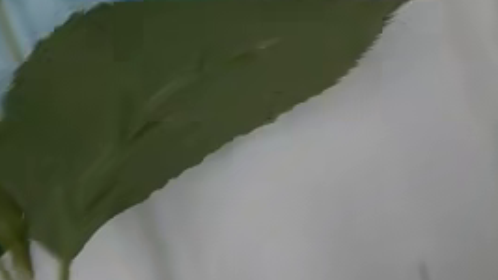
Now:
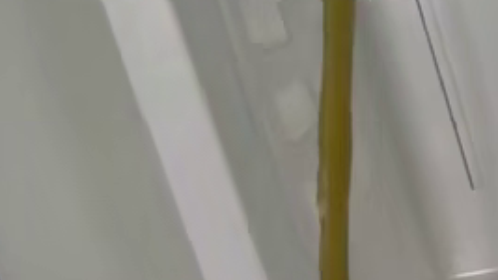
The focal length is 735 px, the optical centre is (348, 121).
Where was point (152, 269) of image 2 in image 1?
out of view
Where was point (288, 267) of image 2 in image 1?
out of view
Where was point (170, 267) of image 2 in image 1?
out of view
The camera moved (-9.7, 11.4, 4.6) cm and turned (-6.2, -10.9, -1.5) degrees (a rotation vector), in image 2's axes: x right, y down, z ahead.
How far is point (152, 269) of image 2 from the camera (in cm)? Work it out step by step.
Same point in image 1: out of view, so can't triangulate
Depth ≈ 30.1 cm
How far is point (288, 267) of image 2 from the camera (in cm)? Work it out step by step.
Same point in image 1: out of view, so can't triangulate
Depth ≈ 17.0 cm
